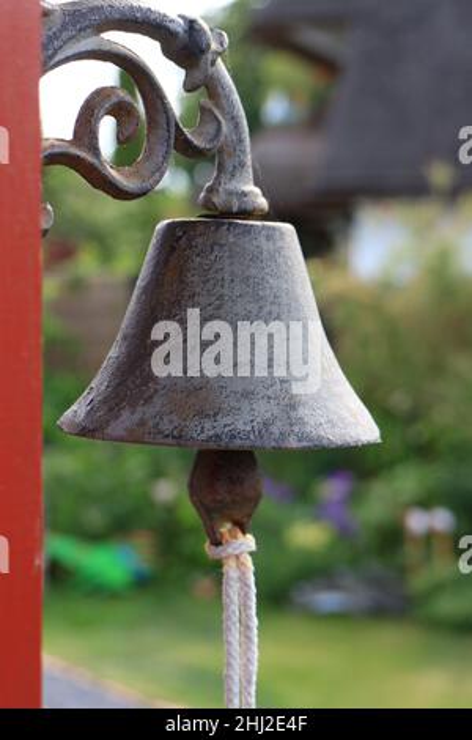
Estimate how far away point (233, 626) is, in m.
0.801
